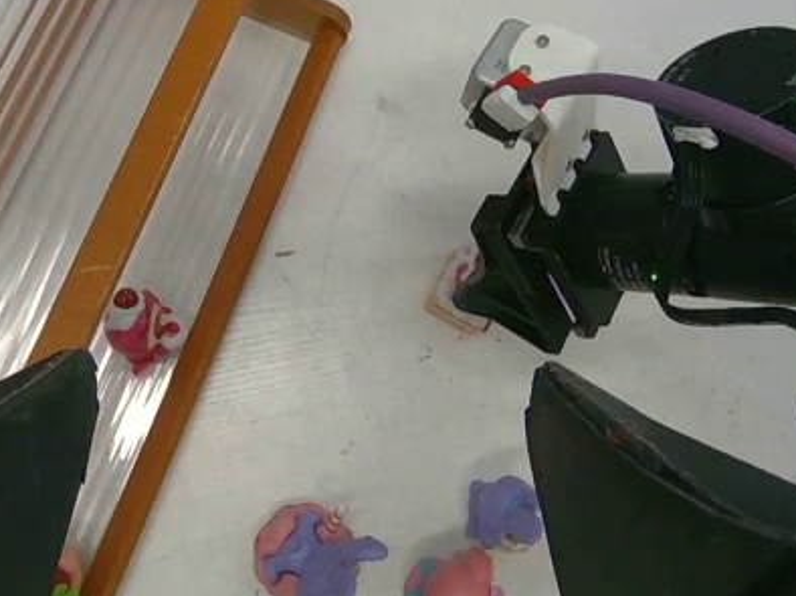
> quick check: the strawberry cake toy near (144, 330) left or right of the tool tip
Left.
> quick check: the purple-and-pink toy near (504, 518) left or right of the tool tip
Right.
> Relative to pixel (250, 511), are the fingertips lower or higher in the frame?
Higher.
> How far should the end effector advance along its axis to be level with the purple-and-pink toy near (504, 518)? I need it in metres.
0.10m.
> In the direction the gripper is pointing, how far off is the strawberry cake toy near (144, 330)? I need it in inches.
7in.
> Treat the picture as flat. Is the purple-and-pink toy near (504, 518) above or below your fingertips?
Below.
